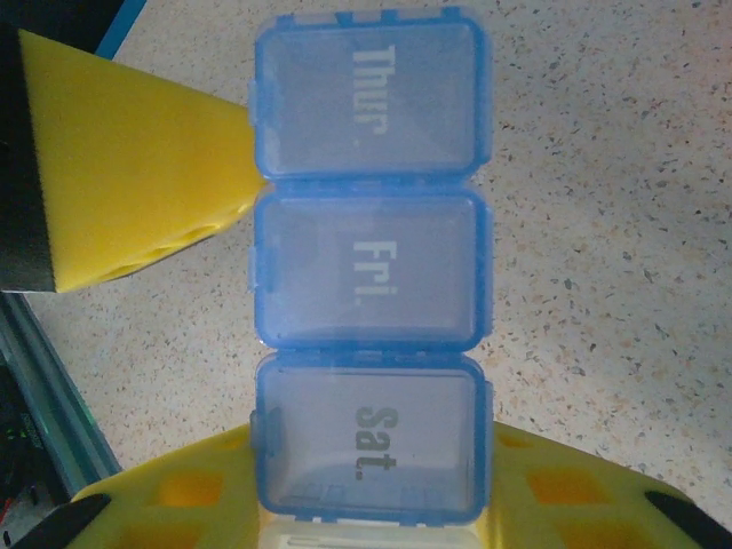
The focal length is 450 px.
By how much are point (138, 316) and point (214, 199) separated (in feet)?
0.959

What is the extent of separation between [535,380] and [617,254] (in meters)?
0.066

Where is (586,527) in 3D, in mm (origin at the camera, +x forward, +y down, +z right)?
(58, 32, 28)

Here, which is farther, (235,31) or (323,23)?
(235,31)

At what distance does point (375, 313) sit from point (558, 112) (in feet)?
0.656

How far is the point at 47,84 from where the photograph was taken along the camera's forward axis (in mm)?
78

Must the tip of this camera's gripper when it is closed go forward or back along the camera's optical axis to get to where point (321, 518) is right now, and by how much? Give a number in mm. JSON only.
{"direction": "back", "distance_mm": 18}

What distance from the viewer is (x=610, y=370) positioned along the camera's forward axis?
7.26 inches

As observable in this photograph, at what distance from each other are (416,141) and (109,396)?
0.350 metres

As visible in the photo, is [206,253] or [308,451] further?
[206,253]

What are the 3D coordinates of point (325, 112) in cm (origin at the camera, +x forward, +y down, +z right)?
(7.4, -2.8, -0.7)

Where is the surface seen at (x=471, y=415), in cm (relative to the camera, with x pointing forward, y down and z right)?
(7.2, 2.2, 1.7)

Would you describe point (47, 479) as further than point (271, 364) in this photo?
Yes

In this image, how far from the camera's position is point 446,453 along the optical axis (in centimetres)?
7.2

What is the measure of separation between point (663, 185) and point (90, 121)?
0.212 m

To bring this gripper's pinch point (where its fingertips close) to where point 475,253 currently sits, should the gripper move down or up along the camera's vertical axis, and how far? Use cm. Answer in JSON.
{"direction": "up", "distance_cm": 3.9}

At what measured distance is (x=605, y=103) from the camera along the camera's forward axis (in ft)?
0.702

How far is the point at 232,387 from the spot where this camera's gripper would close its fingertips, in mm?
207

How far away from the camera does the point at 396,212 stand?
2.85 inches

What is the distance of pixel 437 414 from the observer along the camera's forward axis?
0.072 m

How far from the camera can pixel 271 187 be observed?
0.077 m

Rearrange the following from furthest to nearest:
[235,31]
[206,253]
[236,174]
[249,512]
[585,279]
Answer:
[235,31]
[206,253]
[585,279]
[236,174]
[249,512]

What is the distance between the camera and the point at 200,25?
41.5cm

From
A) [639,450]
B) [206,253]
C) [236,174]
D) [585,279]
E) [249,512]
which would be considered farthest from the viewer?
[206,253]

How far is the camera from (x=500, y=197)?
0.746ft

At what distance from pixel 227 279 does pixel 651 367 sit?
249 millimetres

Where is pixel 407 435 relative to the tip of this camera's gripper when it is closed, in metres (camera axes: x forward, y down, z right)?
(-0.020, -0.009, 0.005)
